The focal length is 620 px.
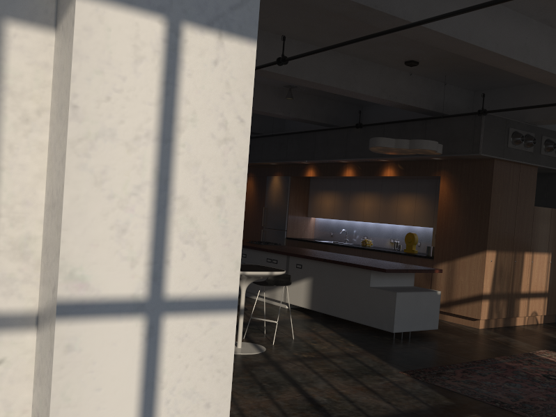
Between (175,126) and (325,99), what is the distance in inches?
449

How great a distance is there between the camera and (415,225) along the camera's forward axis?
1154 cm

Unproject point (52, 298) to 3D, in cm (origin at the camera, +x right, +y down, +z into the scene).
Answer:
(-44, 18, 124)

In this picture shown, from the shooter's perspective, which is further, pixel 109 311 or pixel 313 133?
pixel 313 133

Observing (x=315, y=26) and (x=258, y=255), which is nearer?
(x=315, y=26)

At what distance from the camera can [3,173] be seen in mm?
1286

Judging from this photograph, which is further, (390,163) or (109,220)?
(390,163)

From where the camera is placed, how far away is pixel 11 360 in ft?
4.28

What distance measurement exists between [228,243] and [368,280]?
7.43 metres

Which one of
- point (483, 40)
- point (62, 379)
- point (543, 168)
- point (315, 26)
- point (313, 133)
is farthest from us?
point (313, 133)

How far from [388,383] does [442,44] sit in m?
3.50

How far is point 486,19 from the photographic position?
6312mm

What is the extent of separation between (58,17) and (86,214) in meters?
0.42

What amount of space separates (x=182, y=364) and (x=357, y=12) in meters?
4.81

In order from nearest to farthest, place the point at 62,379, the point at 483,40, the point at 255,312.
the point at 62,379
the point at 483,40
the point at 255,312

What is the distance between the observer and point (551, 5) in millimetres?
6293

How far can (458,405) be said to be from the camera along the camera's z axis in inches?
213

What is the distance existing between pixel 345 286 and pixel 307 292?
3.08 ft

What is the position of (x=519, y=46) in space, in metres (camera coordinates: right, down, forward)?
(2.63, -1.77, 6.64)

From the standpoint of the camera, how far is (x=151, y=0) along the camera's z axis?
130 cm

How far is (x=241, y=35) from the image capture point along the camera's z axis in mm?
1421

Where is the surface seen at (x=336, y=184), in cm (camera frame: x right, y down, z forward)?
(130, -52, 1358)

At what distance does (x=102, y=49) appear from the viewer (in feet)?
4.10
